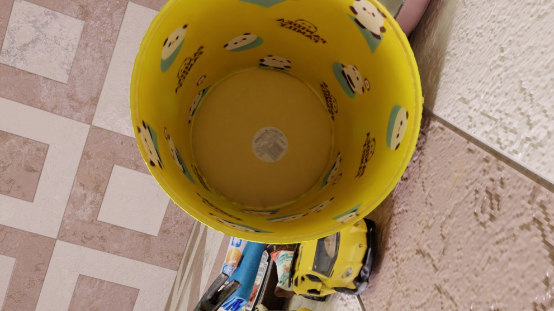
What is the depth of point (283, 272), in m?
0.563
